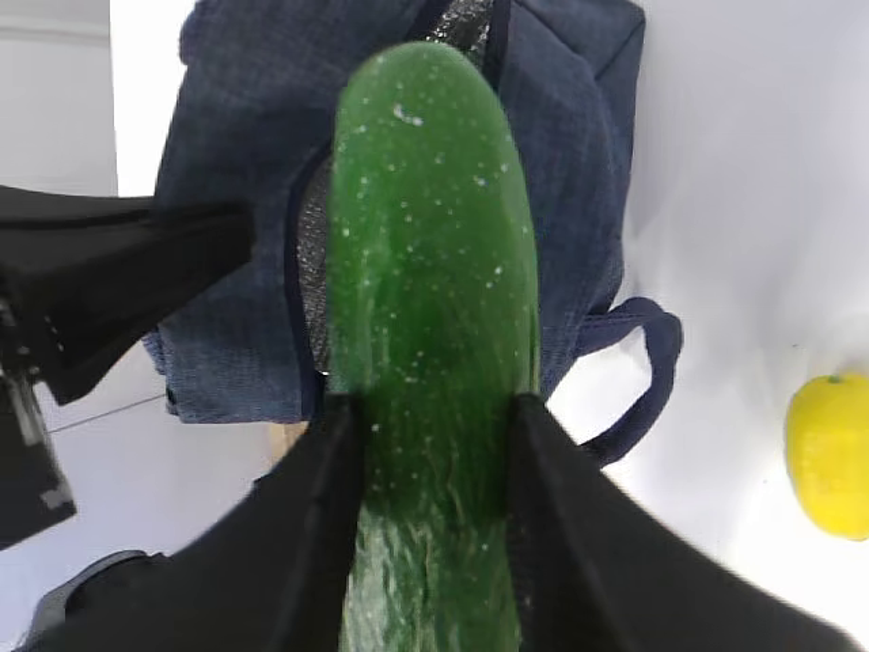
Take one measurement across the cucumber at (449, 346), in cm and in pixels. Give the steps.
Real span ≈ 3.7 cm
Opposite edges: (328, 350), (538, 344)
Span in the image = sqrt((538 - 328)^2 + (350 - 344)^2) = 210 px
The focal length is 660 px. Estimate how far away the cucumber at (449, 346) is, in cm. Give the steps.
Depth = focal length * real span / span in the image = 660 * 3.7 / 210 = 11.6 cm
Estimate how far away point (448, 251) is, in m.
0.109
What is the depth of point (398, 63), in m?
0.116
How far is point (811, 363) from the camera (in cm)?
29.5
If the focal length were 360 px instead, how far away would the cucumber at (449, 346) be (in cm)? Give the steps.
Depth = focal length * real span / span in the image = 360 * 3.7 / 210 = 6.3 cm
